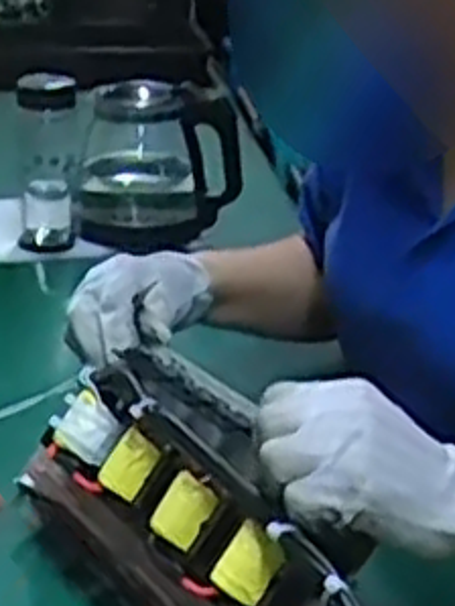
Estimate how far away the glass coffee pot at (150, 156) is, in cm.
129.8
